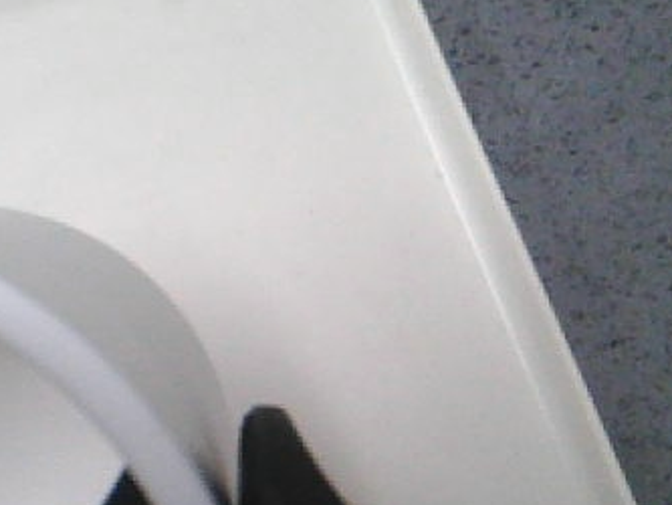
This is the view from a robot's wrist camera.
Q: How far into the scene is the spot at pixel [374, 23], counting from the camera?
a. 54.8 cm
b. 31.0 cm
A: b.
Q: Please determine how far apart the spot at pixel [374, 23] and the spot at pixel [406, 263] are.
a. 7.6 cm
b. 3.8 cm
A: a.
Q: Range to the spot at pixel [269, 237]?
a. 28.9 cm
b. 13.5 cm
A: a.
Q: What distance separates the spot at pixel [461, 441] from the camera?
a. 28.3 cm
b. 7.7 cm
c. 14.8 cm
d. 4.0 cm
A: a.
Q: Distance from the spot at pixel [461, 441] to the spot at pixel [222, 503]?
a. 19.7 cm
b. 10.6 cm
A: a.
Q: what is distance of the spot at pixel [31, 489] to the camera
a. 9.4 cm
b. 17.1 cm
c. 31.1 cm
d. 56.6 cm
A: b.
Q: How far from the camera would you say the spot at pixel [406, 263] is?
a. 116.1 cm
b. 29.3 cm
c. 14.7 cm
d. 58.3 cm
A: b.
